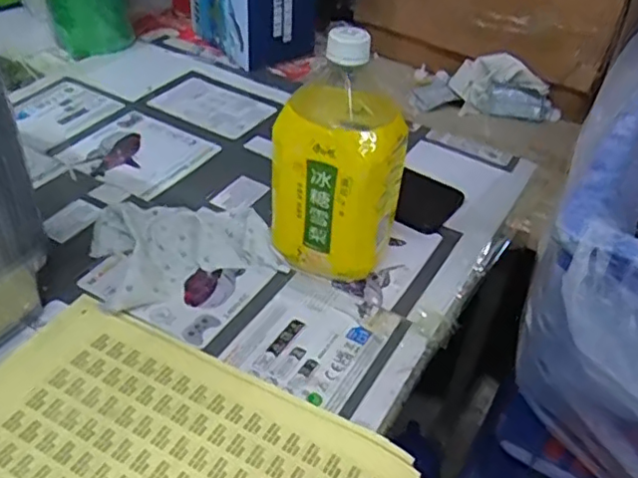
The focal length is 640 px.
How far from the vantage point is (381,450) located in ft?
1.389

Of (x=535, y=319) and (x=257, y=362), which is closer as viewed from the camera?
(x=257, y=362)

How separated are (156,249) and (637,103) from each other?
0.492 m

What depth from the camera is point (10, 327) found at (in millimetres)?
486

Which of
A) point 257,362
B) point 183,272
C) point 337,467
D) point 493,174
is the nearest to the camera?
point 337,467

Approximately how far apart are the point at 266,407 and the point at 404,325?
13.8cm

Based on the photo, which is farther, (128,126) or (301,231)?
(128,126)

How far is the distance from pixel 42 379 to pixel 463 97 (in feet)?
1.945

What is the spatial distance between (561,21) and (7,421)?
2.231 ft

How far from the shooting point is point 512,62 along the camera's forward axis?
0.777 meters

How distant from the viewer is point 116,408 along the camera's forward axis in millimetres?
433

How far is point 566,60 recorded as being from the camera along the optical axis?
2.509 feet

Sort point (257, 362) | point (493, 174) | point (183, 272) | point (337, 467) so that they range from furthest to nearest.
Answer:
point (493, 174), point (183, 272), point (257, 362), point (337, 467)

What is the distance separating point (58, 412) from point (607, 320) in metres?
0.392

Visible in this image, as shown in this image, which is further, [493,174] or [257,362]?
[493,174]

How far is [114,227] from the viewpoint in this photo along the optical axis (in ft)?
1.818

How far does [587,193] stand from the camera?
1.639 feet

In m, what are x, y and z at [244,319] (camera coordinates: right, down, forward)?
(-0.059, 0.064, 0.513)

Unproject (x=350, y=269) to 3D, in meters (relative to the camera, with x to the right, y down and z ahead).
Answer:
(0.026, 0.025, 0.536)

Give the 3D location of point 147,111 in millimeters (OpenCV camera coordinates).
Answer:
(-199, -149, 743)

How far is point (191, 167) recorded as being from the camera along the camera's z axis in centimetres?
67.3

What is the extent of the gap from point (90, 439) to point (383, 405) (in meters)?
0.199

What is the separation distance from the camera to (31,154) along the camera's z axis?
66.7cm
